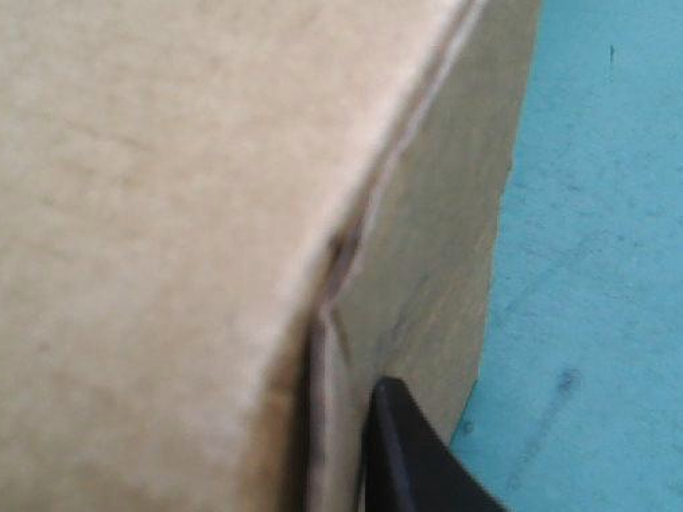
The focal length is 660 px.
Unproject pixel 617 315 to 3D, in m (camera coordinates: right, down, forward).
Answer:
(0.097, 0.021, 0.238)

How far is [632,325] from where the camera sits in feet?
0.772

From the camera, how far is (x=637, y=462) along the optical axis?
21.9 centimetres

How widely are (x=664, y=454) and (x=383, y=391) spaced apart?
0.152 meters

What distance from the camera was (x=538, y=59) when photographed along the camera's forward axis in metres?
0.284

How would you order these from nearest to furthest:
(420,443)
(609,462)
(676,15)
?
(420,443) < (609,462) < (676,15)

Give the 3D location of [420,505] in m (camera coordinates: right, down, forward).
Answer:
(0.009, 0.029, 0.078)

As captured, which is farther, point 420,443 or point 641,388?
point 641,388

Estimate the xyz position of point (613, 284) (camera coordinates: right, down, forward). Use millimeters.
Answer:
(98, 10, 242)

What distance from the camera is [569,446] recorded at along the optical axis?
22.5 cm

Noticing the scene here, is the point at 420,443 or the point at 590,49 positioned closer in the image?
the point at 420,443

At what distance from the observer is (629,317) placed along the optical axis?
236 mm

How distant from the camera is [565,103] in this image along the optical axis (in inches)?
10.79

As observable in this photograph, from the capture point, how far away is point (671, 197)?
0.822 feet

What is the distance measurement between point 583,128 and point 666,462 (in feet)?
0.420

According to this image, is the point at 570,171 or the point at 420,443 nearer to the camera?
the point at 420,443

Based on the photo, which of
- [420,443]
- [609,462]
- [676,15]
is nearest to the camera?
[420,443]

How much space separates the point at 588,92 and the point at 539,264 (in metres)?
0.079

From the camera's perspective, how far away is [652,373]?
228 mm

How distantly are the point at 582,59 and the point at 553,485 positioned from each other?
0.559ft

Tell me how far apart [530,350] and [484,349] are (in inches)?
0.62

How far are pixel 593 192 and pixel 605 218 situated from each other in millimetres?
12

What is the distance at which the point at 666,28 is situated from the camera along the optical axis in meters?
0.278
